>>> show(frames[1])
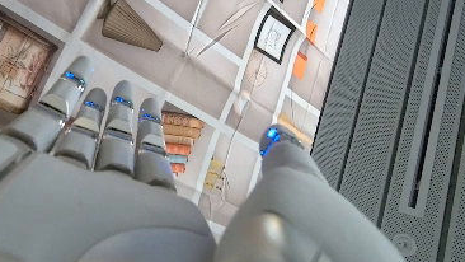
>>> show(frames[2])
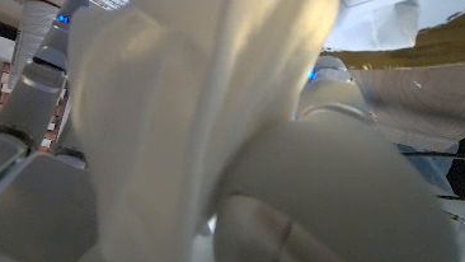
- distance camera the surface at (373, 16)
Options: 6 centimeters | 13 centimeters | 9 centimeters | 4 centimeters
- 13 centimeters
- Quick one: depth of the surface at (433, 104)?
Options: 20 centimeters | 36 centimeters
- 36 centimeters
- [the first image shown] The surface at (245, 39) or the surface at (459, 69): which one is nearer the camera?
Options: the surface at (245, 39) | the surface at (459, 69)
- the surface at (245, 39)
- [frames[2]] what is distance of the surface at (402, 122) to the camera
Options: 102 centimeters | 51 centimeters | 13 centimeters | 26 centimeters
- 51 centimeters
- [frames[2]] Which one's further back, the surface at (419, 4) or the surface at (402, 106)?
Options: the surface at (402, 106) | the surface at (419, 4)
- the surface at (402, 106)
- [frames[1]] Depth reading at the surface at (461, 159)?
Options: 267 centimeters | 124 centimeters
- 124 centimeters
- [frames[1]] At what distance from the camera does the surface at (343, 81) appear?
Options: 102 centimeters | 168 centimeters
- 168 centimeters
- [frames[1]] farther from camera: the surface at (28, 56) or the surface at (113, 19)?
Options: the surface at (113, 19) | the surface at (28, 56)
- the surface at (113, 19)
